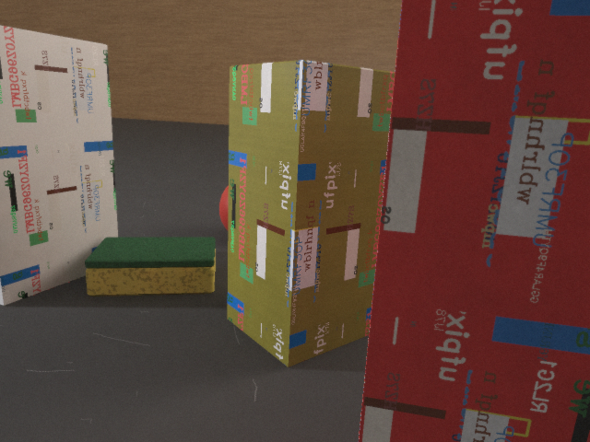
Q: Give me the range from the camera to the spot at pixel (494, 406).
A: 9.6 centimeters
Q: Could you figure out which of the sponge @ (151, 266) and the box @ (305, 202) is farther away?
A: The sponge
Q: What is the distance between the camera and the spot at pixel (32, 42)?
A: 27.5 centimeters
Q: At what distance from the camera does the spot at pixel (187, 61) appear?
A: 296.9 centimeters
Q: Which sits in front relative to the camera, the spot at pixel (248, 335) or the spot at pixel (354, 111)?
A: The spot at pixel (354, 111)
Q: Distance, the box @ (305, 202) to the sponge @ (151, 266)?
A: 14.5 centimeters
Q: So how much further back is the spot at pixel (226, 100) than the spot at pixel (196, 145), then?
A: 150.6 centimeters
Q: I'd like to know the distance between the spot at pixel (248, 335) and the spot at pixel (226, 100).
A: 285.9 centimeters
